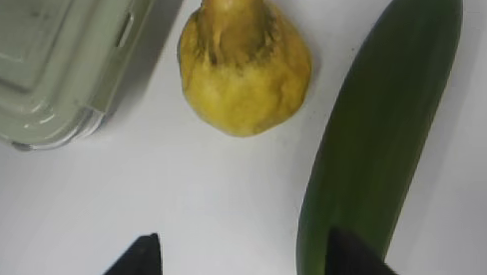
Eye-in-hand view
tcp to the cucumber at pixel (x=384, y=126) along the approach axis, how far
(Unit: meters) 0.119 meters.
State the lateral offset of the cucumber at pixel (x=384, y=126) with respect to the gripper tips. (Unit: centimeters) 7.1 centimeters right.
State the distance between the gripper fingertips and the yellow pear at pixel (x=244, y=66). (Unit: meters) 0.125 meters.
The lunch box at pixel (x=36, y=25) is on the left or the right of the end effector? Left.
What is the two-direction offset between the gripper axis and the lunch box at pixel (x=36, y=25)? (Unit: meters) 0.101 meters left and 0.030 meters up.
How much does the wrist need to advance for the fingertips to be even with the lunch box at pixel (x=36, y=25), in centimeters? 15.9 centimeters.
